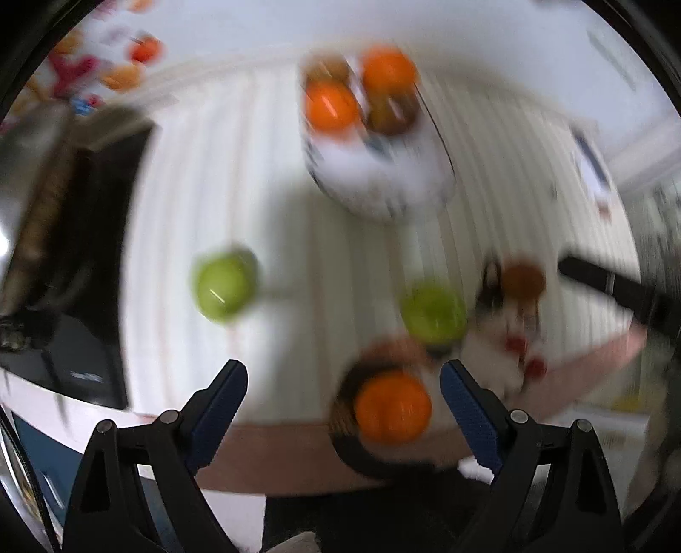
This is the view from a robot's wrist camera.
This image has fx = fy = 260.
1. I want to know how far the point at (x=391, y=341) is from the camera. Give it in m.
About 0.25 m.
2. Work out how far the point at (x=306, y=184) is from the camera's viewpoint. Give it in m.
Somewhere near 0.28 m.
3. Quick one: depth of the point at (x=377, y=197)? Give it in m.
Depth: 0.27 m.
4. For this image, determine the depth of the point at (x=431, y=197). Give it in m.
0.26 m from the camera.
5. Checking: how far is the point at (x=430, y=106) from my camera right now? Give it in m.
The camera is 0.32 m from the point at (x=430, y=106).
